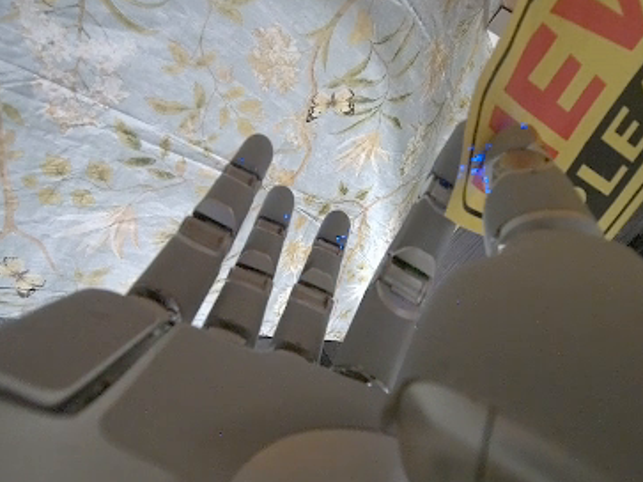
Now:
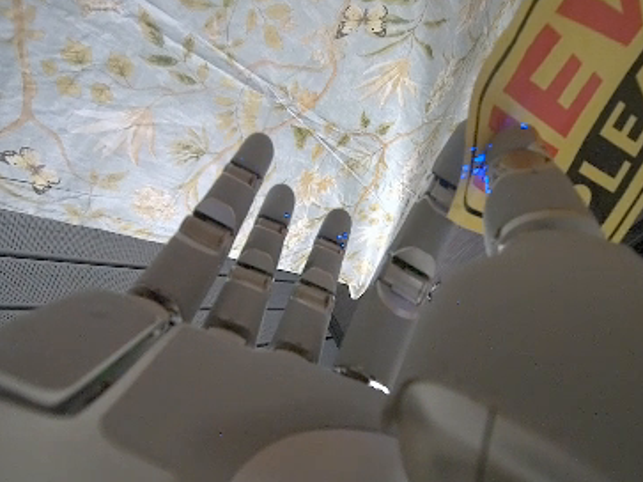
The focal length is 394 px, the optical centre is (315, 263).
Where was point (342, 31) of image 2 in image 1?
[312, 114]
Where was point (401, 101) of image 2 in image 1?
[375, 169]
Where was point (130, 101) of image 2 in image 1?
[111, 202]
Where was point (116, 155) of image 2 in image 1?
[99, 251]
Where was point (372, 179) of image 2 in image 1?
[357, 241]
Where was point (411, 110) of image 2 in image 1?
[387, 175]
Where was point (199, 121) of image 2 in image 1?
[180, 210]
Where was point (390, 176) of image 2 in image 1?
[374, 236]
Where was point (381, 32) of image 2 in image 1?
[350, 112]
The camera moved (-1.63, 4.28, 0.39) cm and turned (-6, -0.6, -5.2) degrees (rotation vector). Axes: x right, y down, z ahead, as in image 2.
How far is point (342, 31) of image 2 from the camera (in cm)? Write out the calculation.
In image 1: (312, 114)
Lens distortion: small, but non-square pixels can throw off triangulation
Depth by eye ≈ 58.7 cm
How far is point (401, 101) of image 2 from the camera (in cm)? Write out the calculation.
In image 1: (375, 169)
Lens distortion: small, but non-square pixels can throw off triangulation
Depth by eye ≈ 72.9 cm
